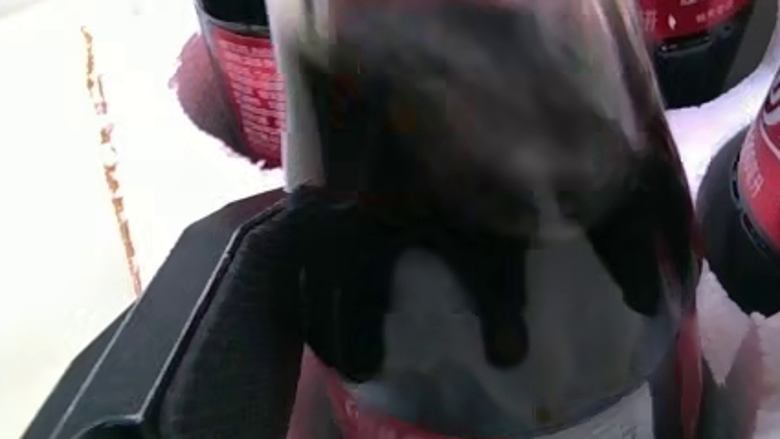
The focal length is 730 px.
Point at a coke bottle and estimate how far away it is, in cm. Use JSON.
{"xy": [494, 202], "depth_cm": 7.1}
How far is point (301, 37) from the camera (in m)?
0.075
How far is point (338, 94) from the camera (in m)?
0.073
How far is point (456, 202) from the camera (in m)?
0.072
